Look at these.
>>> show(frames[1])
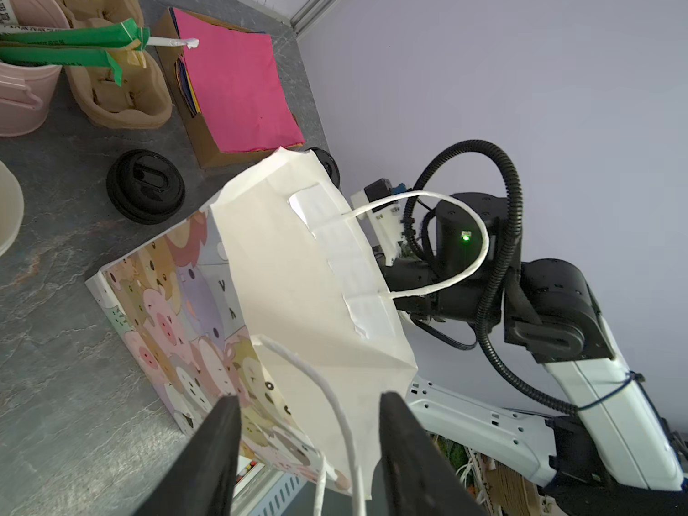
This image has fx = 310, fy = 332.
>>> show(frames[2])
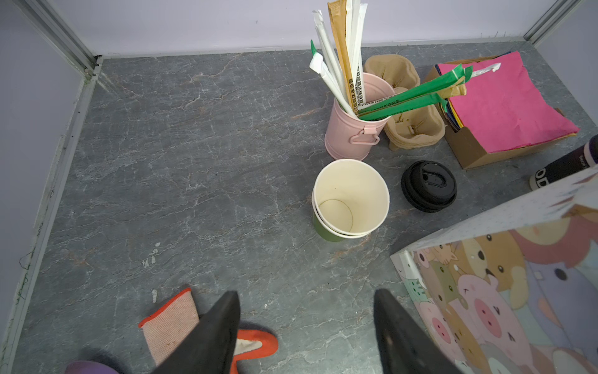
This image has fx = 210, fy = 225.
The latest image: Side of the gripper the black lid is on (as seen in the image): right
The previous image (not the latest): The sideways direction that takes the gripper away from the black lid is right.
